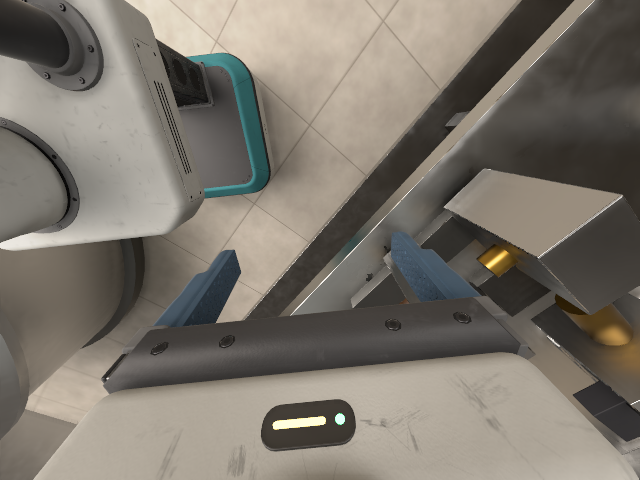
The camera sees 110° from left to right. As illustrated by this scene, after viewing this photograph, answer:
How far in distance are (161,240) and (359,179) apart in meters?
1.195

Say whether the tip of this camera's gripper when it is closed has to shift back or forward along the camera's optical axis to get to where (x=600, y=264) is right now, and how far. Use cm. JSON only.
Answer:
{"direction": "forward", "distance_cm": 5.8}

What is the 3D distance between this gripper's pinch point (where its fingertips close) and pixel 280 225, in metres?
1.173

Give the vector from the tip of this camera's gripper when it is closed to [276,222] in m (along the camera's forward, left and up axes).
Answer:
(1.138, 0.247, 0.110)

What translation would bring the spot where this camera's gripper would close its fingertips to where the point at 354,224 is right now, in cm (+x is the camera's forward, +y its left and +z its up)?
(88.1, -16.4, 8.1)

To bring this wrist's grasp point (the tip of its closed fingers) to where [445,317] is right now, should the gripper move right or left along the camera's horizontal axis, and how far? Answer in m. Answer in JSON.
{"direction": "right", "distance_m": 0.042}

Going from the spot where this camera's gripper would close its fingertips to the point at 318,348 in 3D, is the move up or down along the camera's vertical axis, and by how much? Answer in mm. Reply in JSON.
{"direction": "down", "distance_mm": 21}

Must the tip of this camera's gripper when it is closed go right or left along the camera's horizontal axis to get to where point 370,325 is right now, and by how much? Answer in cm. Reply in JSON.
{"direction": "right", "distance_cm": 1.9}

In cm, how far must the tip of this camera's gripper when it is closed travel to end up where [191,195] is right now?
30.2

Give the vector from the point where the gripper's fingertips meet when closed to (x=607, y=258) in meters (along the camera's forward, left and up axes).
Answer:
(0.056, -0.284, -0.009)

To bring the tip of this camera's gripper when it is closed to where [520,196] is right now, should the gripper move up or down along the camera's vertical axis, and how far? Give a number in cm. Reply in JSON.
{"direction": "up", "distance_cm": 6.1}

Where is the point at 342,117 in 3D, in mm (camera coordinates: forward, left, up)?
(1088, -109, 591)

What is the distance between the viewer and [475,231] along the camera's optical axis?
338mm

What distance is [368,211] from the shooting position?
1.020 meters

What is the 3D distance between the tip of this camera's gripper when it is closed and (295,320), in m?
0.092

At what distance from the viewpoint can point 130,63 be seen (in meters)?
0.274

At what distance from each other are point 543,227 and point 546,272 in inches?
1.87

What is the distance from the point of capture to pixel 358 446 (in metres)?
0.042

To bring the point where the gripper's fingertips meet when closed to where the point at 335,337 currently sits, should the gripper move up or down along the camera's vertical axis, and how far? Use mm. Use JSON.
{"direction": "down", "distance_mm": 19}

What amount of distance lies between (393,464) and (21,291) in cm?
132.9
